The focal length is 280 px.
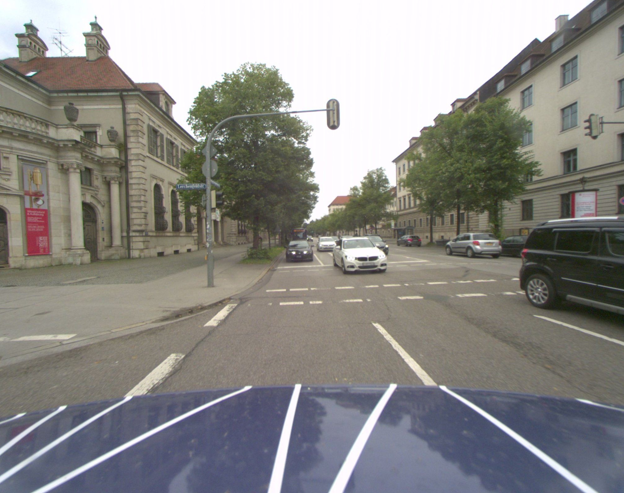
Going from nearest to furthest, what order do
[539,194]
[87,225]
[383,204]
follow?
[87,225] → [539,194] → [383,204]

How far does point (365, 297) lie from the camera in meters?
7.64

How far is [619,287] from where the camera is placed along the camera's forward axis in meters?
4.12

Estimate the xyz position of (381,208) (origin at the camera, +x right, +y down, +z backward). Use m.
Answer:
(13.26, -7.37, -55.72)

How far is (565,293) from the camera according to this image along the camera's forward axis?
4914mm

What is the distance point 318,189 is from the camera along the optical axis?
39678mm

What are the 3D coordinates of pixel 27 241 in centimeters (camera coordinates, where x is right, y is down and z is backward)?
(-1510, -25, -1416)

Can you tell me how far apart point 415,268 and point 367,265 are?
251 centimetres

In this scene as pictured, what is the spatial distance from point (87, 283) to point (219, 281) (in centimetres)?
527

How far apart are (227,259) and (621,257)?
20.0 m

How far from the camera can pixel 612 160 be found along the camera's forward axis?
23790 millimetres

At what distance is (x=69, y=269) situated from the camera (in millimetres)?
15049

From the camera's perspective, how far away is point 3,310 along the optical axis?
683 cm

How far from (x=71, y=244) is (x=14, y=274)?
9.97 feet

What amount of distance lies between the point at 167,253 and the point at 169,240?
1.23m

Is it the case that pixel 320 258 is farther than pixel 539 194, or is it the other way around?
pixel 539 194

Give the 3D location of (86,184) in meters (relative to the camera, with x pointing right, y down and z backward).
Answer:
(-15.38, -4.17, -18.29)

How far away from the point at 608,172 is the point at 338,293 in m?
29.1

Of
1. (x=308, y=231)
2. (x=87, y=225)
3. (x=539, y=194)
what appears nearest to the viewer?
(x=87, y=225)

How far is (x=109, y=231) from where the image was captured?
19793 millimetres

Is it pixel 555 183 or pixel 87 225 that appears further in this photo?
pixel 555 183

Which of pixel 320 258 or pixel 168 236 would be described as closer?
pixel 320 258

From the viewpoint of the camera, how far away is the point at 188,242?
1132 inches
